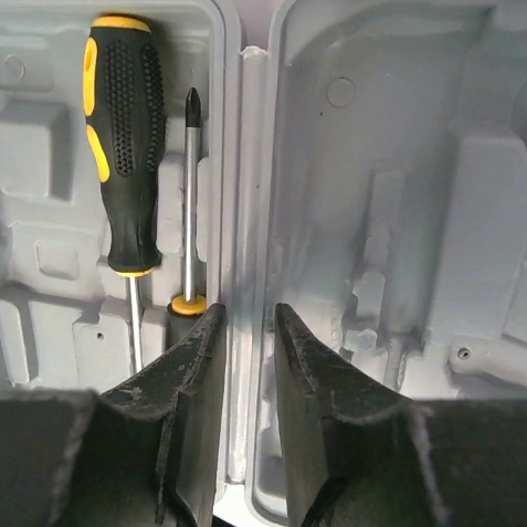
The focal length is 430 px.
Prompt: Would a 40 millimeters advance of the TCP along its approach vector fall short of the tool case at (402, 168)?
(a) Yes
(b) No
Response: (b)

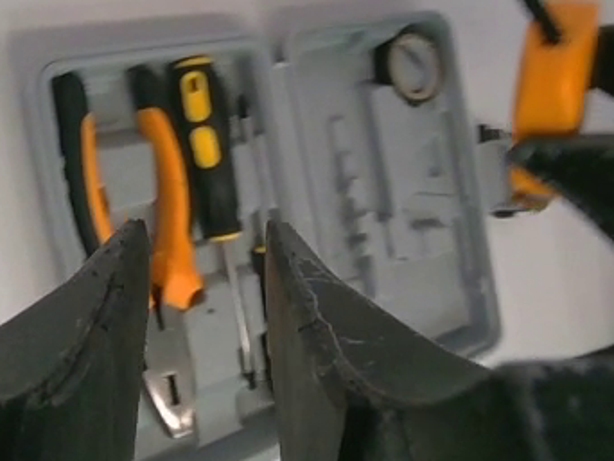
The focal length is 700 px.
Prompt: Would a 90 millimeters advance of the TCP along its approach vector fall short of the case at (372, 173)?
(a) Yes
(b) No
Response: (a)

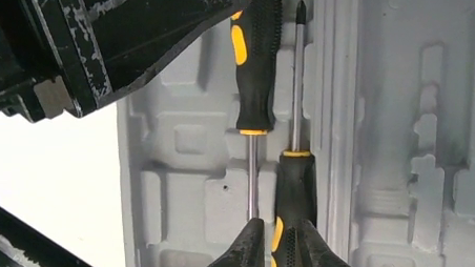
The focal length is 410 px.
Prompt: Would a 36 millimeters advance of the TCP along its approach vector fall short of the screwdriver at (295, 184)?
(a) No
(b) Yes
Response: (b)

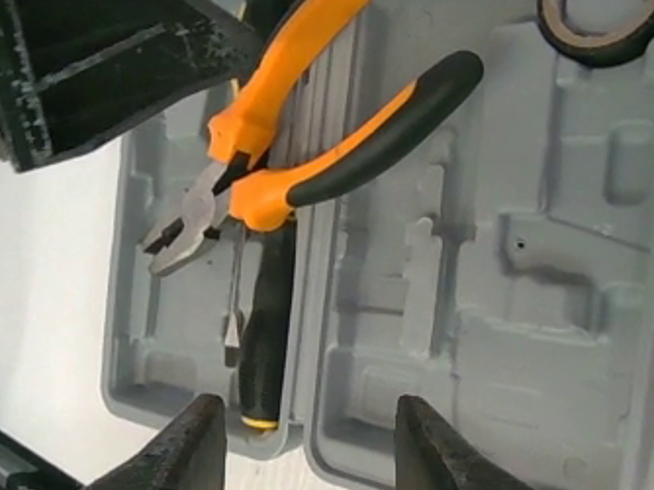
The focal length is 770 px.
Prompt: Would a 290 millimeters advance of the TCP along its approach vector fall short of the pliers?
(a) Yes
(b) No
Response: (b)

